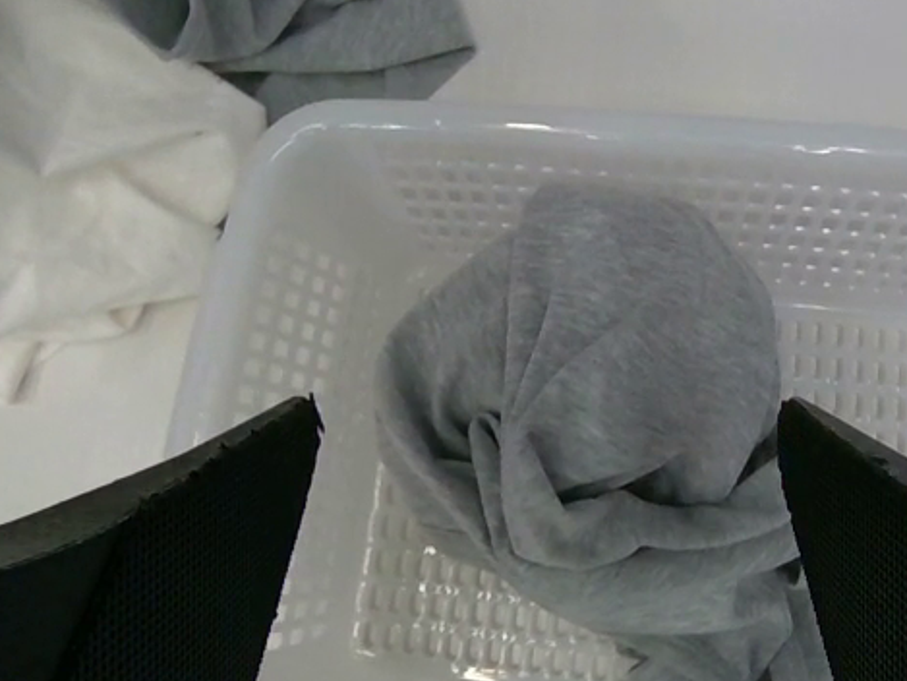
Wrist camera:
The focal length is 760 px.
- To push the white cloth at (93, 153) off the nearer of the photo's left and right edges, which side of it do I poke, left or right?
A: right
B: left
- A: right
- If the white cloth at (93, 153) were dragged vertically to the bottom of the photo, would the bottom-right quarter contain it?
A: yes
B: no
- B: no
